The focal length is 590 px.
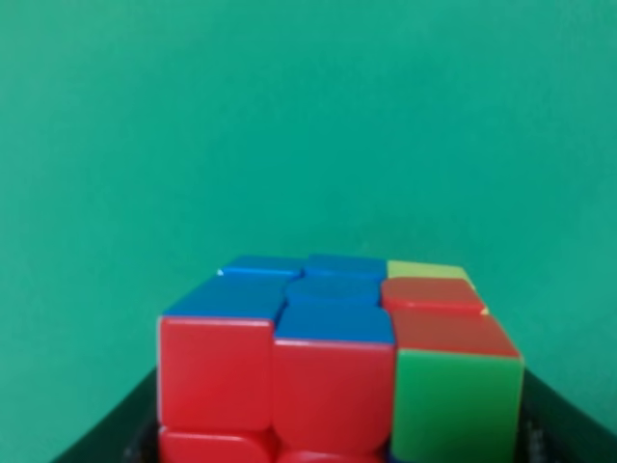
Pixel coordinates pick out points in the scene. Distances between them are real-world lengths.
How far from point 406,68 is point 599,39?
0.046 meters

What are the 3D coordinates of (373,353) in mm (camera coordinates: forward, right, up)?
(89, 10, -18)

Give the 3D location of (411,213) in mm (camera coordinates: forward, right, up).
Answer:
(156, 27, 5)

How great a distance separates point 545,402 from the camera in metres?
0.107

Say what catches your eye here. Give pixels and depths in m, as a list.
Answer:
- cube (328,367): 0.090 m

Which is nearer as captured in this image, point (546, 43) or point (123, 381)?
point (546, 43)

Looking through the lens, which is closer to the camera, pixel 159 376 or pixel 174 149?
pixel 159 376

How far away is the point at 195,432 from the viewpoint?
0.312 ft

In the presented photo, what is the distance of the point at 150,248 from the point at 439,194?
8.0cm

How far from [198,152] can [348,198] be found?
0.138 ft

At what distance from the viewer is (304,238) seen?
0.524 feet

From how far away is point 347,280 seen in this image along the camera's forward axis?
120mm

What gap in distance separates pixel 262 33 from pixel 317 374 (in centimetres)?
9.5

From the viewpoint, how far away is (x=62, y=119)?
0.521 ft

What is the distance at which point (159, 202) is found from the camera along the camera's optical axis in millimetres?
162

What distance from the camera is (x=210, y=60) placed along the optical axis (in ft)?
0.501

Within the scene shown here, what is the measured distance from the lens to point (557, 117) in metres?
0.148

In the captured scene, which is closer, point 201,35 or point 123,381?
point 201,35
